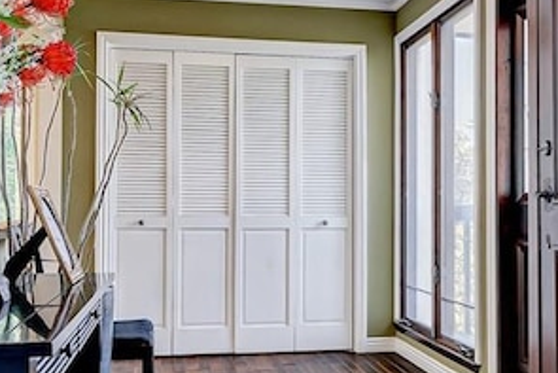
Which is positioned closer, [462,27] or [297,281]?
[462,27]

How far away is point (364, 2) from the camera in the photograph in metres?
4.98

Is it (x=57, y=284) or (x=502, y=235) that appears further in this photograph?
(x=502, y=235)

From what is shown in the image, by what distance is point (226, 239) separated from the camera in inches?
190

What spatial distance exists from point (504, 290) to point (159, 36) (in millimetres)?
2882

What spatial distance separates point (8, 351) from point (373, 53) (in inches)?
167

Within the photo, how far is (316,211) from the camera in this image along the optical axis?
16.2 ft

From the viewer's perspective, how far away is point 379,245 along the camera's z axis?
195 inches

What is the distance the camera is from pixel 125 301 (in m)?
4.68

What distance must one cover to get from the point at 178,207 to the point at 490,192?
2.24 meters

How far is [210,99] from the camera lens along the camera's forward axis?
4820 millimetres

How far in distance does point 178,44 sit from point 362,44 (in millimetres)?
1348

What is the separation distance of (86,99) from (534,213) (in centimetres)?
308

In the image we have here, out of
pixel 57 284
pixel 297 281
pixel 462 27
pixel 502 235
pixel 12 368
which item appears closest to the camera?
pixel 12 368

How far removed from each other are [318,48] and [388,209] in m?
1.30

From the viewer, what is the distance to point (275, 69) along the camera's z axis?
16.1 feet

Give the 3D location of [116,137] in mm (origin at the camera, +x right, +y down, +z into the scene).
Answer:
(-1097, -327, 4556)

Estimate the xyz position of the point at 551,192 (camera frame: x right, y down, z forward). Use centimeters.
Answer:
(118, 3, 286)

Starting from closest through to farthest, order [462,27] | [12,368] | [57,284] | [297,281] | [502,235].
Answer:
1. [12,368]
2. [57,284]
3. [502,235]
4. [462,27]
5. [297,281]

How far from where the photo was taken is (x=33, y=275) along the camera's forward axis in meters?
2.29

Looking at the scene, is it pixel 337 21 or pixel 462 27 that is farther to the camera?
pixel 337 21

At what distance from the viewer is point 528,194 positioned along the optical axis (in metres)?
3.06

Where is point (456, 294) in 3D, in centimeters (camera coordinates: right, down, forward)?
(109, 66, 405)
